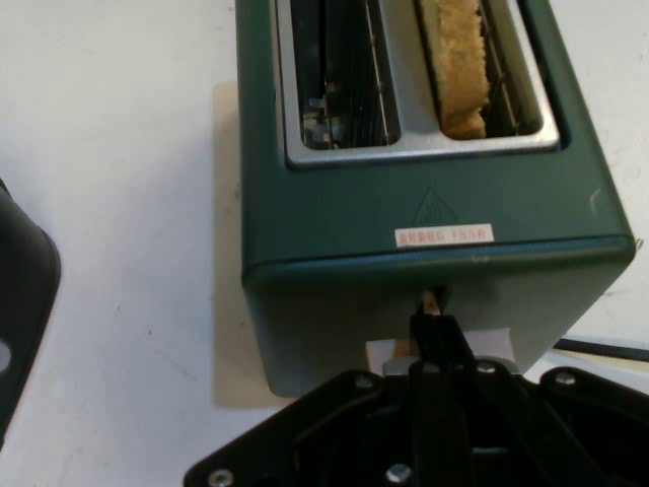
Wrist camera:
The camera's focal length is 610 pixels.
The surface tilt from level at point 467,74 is 49 degrees.
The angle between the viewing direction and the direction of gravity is 27 degrees.
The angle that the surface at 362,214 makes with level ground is 3 degrees.
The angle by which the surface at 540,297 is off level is 90 degrees.
